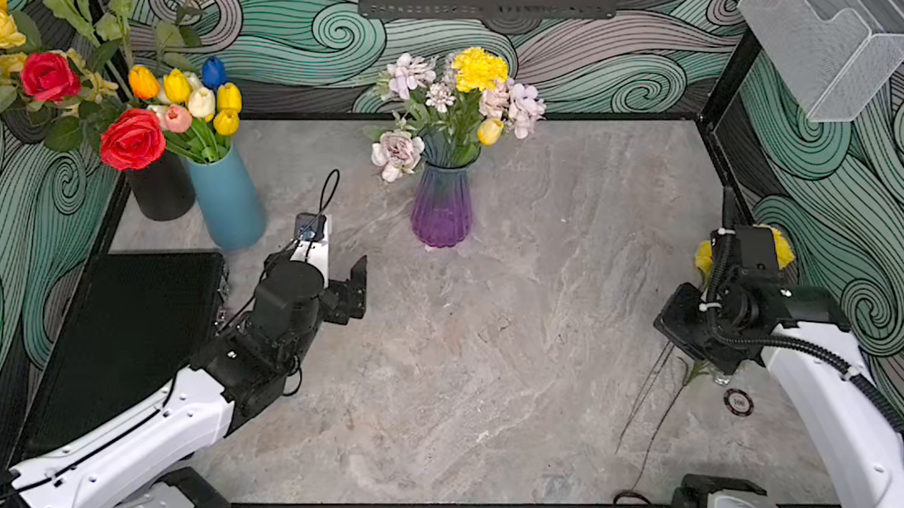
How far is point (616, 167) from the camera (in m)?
1.154
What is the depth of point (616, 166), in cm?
115.7
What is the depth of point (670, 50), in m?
1.173
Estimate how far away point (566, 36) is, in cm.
114.4
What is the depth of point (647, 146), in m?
1.193
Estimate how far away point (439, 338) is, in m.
0.931
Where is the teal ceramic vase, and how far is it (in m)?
(232, 205), 0.951 m
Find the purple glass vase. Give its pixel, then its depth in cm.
(440, 221), 99.1 cm
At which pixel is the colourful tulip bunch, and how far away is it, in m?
(198, 111), 0.772 m
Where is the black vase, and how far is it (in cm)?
(170, 192), 104.4 cm
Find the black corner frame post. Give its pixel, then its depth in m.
(723, 92), 1.214 m
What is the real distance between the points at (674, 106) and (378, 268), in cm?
73.2
